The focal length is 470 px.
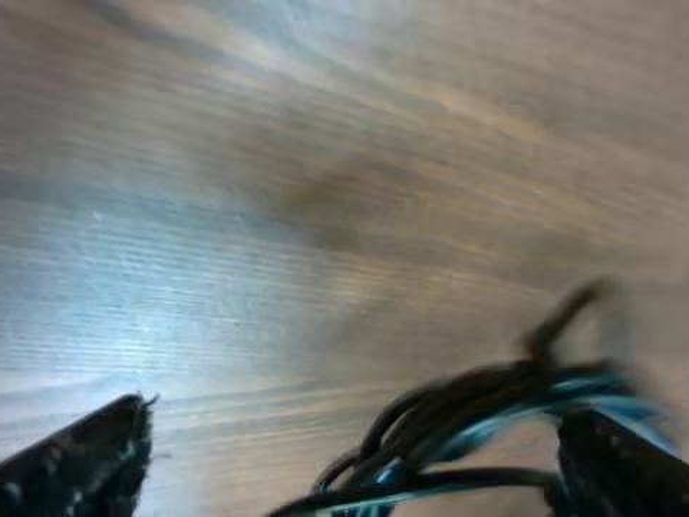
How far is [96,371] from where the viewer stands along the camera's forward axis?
0.707 ft

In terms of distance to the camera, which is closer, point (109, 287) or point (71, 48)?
point (71, 48)

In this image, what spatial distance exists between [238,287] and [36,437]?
12.1 cm

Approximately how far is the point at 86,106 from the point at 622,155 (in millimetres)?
249

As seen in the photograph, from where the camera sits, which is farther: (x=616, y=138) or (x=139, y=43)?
(x=616, y=138)

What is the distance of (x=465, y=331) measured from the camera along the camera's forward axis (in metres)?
0.272

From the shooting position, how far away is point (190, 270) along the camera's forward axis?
0.669ft

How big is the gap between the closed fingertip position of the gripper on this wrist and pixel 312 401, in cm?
17.7

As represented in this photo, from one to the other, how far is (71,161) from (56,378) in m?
0.102

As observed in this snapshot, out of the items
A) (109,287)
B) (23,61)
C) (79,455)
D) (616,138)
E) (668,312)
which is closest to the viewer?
(79,455)

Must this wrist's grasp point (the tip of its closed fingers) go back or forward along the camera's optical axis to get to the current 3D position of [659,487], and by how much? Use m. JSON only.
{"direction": "back", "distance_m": 0.031}

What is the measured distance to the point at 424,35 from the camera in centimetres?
18.3

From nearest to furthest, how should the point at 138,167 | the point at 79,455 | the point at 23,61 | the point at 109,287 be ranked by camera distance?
the point at 79,455 → the point at 23,61 → the point at 138,167 → the point at 109,287

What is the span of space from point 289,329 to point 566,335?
18.7cm

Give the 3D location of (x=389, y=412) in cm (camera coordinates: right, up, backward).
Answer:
(2.8, -9.6, -28.8)

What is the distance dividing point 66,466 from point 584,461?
0.087m

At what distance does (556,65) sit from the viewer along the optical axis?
0.205 meters

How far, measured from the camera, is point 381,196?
21.3 centimetres

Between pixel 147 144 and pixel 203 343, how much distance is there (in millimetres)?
97

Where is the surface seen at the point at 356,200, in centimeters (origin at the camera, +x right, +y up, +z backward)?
(0.6, 2.6, -21.0)

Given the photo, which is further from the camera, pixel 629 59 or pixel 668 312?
pixel 668 312

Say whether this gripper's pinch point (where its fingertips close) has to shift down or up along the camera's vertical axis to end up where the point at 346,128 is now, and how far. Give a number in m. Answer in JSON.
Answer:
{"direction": "up", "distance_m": 0.087}

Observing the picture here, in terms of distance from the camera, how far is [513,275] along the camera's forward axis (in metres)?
0.261

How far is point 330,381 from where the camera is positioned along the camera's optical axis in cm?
26.1

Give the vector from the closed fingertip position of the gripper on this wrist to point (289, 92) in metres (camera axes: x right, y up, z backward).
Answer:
(-0.024, 0.097, -0.084)

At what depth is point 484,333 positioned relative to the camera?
10.93 inches

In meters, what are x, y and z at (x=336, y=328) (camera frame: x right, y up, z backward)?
(-0.004, -0.036, -0.243)
